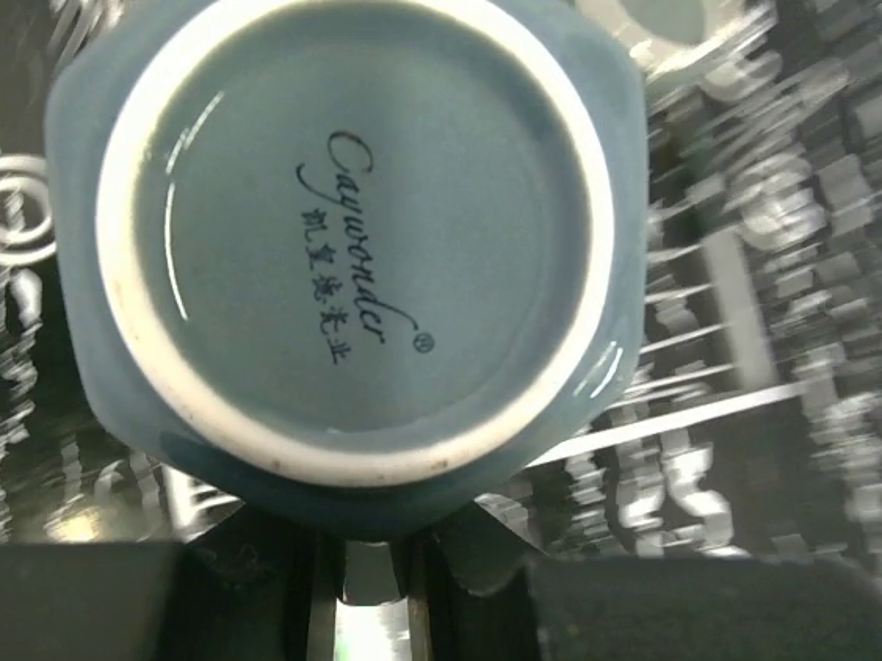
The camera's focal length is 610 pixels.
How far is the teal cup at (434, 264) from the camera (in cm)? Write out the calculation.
Real size ~ 6.9 cm
Edge pixels: (60, 264), (644, 264)
Size in the image = 644 - 60 = 584 px
Depth = focal length * real size / size in the image = 610 * 6.9 / 584 = 7.2 cm
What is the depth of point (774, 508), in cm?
39.4
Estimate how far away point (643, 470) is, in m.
0.38
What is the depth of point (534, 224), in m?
0.07
